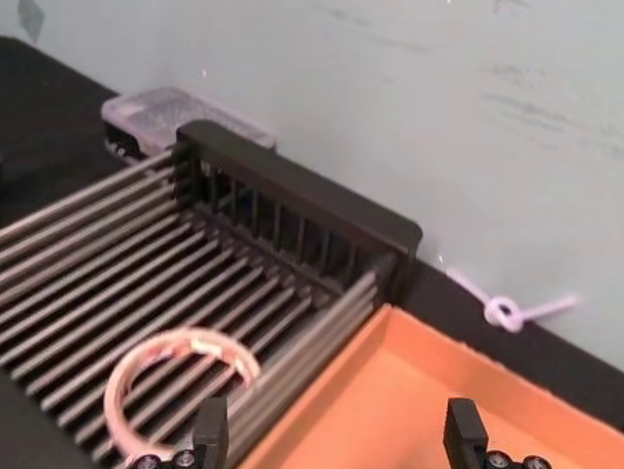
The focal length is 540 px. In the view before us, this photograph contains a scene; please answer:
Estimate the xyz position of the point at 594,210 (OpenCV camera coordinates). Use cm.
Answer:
(18.5, -1.6, 35.2)

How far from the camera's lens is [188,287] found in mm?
405

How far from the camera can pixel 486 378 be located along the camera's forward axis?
0.341m

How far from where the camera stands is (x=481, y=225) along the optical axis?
16.31 inches

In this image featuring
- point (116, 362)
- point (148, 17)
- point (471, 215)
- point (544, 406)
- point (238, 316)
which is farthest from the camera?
point (148, 17)

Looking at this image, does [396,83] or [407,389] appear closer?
[407,389]

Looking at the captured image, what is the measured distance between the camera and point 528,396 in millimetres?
328

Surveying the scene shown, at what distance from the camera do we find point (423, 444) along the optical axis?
0.328m

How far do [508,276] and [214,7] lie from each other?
350 millimetres

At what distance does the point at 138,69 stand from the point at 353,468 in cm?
50.2

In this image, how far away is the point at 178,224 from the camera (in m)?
0.463

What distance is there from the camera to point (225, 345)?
35.0cm

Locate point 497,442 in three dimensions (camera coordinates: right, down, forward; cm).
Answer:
(11.7, 13.1, 33.5)

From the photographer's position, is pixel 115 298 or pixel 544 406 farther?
pixel 115 298

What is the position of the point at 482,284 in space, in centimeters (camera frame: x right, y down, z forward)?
(13.9, 4.1, 43.8)

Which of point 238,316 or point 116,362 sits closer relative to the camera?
point 116,362

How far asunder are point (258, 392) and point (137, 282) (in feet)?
0.595

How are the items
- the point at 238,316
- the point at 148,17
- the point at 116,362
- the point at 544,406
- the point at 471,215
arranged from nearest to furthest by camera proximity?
the point at 544,406 < the point at 116,362 < the point at 238,316 < the point at 471,215 < the point at 148,17

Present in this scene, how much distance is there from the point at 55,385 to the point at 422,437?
9.10 inches

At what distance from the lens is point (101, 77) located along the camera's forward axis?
68.7 centimetres

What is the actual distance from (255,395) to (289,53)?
12.16 inches

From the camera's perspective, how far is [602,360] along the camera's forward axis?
1.298 feet

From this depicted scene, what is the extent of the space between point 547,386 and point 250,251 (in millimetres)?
242
